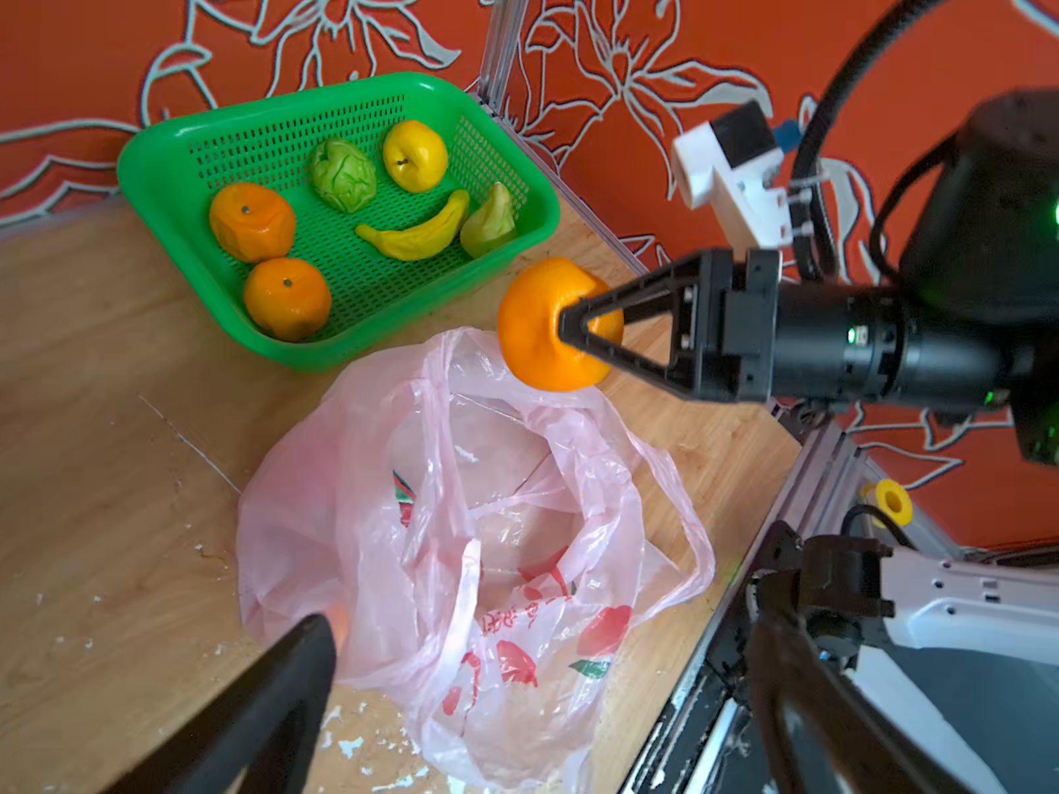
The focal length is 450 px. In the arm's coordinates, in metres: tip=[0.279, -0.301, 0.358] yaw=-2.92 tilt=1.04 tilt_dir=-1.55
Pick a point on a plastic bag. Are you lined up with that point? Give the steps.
Plastic bag: at (442, 508)
Where the gripper would land if lowered straight down: (455, 652)
Error right in the picture ≈ -0.011 m
Error up in the picture ≈ 0.048 m
Picture right, in the arm's axes = (cos(yaw), sin(yaw)) = (cos(-2.92), sin(-2.92)) = (-0.976, -0.220)
Picture up, in the arm's axes = (-sin(yaw), cos(yaw)) = (0.220, -0.976)
Move = error right × picture right + error up × picture up = -0.011 × (-0.976, -0.220) + 0.048 × (0.220, -0.976) = (0.021, -0.044) m
Target = tip + move = (0.279, -0.301) + (0.021, -0.044) = (0.300, -0.345) m
Distance to move = √(0.021² + (-0.044)²) = 0.049 m
Lined up (within 0.02 m)? 0.049 ≥ 0.02, so no
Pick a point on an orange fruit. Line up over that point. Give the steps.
Orange fruit: at (552, 285)
Where the gripper would land if lowered straight down: (455, 652)
Error right in the picture ≈ 0.035 m
Error up in the picture ≈ 0.165 m
Picture right, in the arm's axes = (cos(yaw), sin(yaw)) = (cos(-2.92), sin(-2.92)) = (-0.976, -0.220)
Picture up, in the arm's axes = (-sin(yaw), cos(yaw)) = (0.220, -0.976)
Move = error right × picture right + error up × picture up = 0.035 × (-0.976, -0.220) + 0.165 × (0.220, -0.976) = (0.002, -0.169) m
Target = tip + move = (0.279, -0.301) + (0.002, -0.169) = (0.281, -0.470) m
Distance to move = √(0.002² + (-0.169)²) = 0.169 m
Already lined up (within 0.02 m)? 0.169 ≥ 0.02, so no
